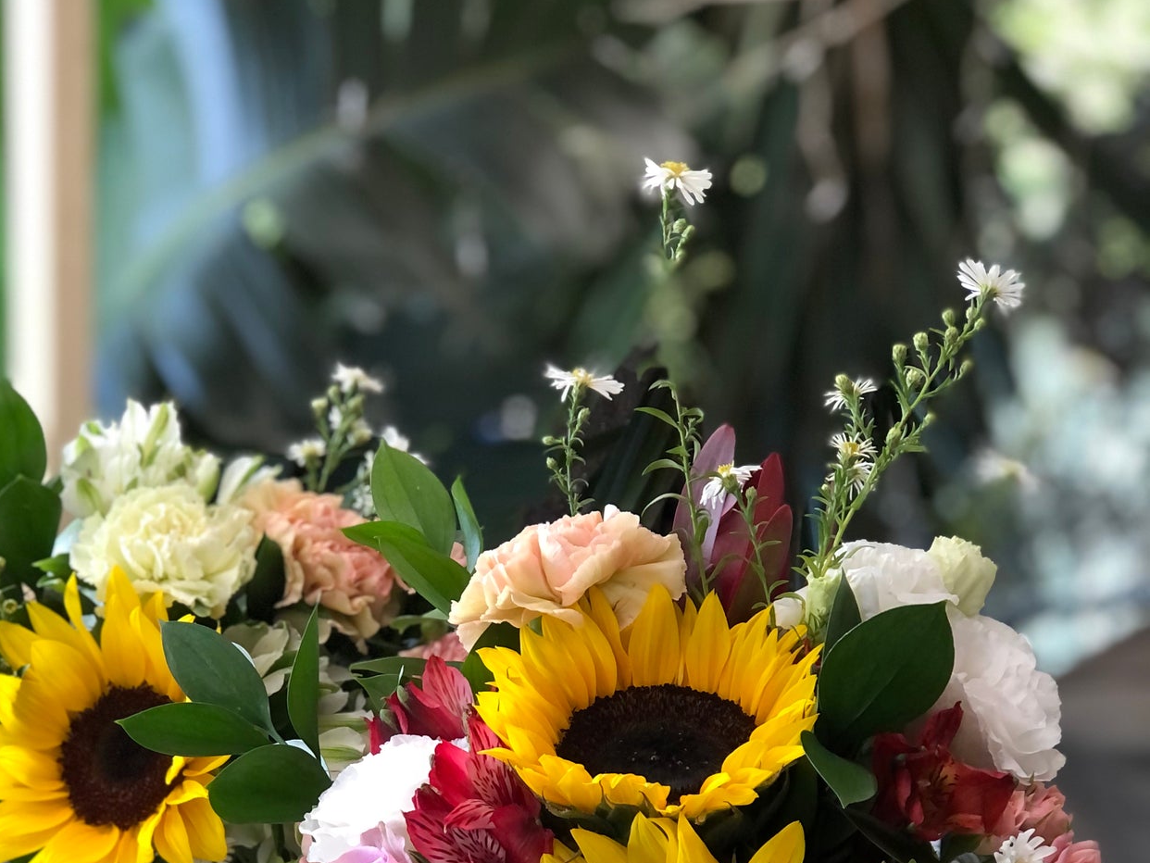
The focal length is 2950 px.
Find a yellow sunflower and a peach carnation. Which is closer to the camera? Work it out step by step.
Yellow sunflower: at (83, 760), depth ≈ 101.6 cm
Peach carnation: at (568, 572), depth ≈ 86.0 cm
Depths: 86.0 < 101.6
Answer: peach carnation
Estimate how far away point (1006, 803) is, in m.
0.860
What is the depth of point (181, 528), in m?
1.020
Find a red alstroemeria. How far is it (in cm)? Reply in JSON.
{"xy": [478, 828], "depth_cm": 84.9}
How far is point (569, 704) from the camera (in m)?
0.868
